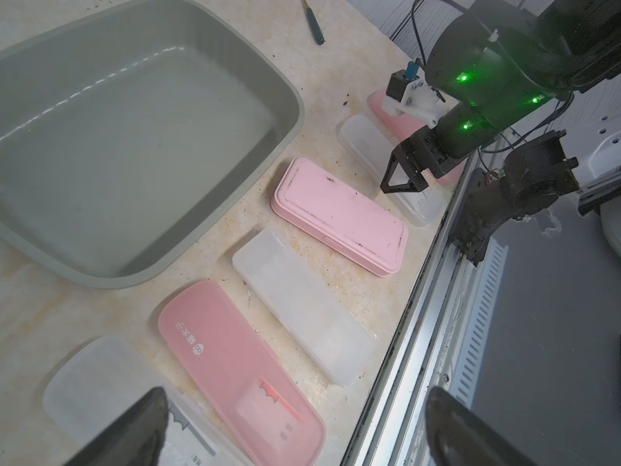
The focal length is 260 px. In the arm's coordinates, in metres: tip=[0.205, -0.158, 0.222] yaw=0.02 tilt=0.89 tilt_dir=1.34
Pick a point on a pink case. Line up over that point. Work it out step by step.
Pink case: pixel (314, 201)
Where the gripper would land: (231, 369)
Offset right in the image ≈ 0.095 m
Offset up in the image ≈ 0.193 m
Image right, in the arm's axes = (cos(yaw), sin(yaw)) = (cos(0.02), sin(0.02)) = (1.000, 0.020)
Image up, in the arm's axes = (-sin(yaw), cos(yaw)) = (-0.020, 1.000)
Move = offset right × image right + offset up × image up = 0.095 × (1.000, 0.020) + 0.193 × (-0.020, 1.000) = (0.091, 0.195) m
New position = tip + move = (0.205, -0.158) + (0.091, 0.195) = (0.296, 0.037) m
Distance to move = √(0.091² + 0.195²) = 0.215 m
Lined up before the move (within 0.02 m)? 0.215 ≥ 0.02, so no
